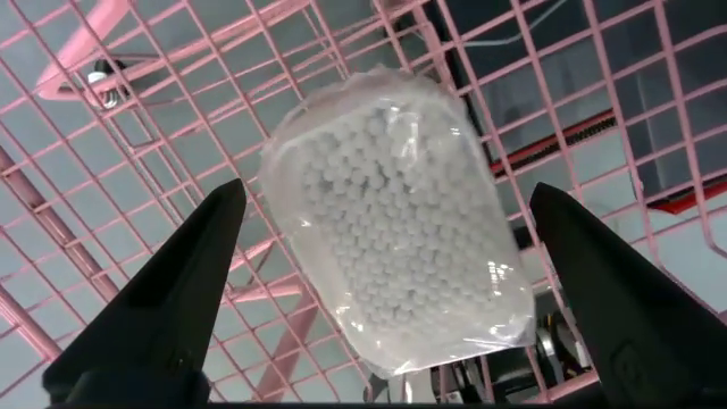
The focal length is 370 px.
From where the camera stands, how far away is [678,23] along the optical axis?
0.763 feet
